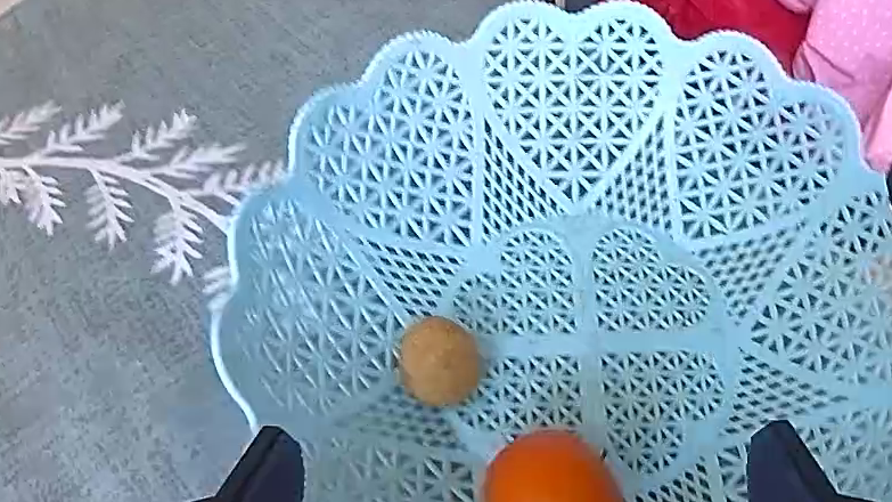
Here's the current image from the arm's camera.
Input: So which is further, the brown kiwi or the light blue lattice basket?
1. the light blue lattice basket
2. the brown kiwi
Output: 1
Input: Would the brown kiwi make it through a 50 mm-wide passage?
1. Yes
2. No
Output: 1
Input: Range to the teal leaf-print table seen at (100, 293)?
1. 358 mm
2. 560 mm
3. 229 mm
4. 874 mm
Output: 3
